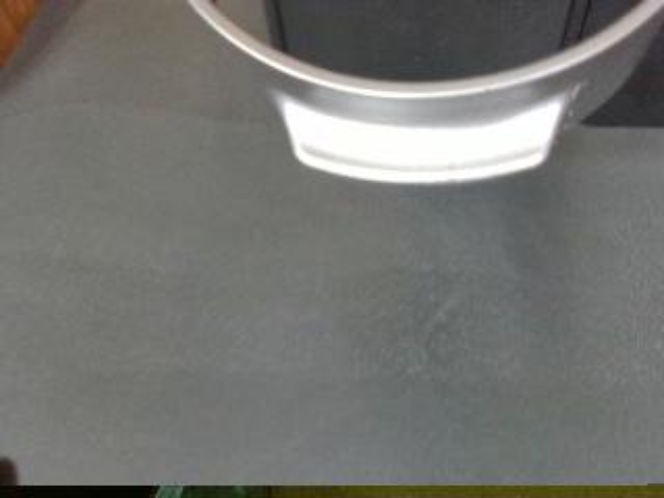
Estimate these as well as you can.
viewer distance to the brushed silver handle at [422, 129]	12.4 centimeters
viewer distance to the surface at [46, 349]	34.7 centimeters
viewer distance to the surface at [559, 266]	35.5 centimeters
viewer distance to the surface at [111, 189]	41.1 centimeters
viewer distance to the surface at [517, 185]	38.8 centimeters
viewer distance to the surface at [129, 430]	32.1 centimeters
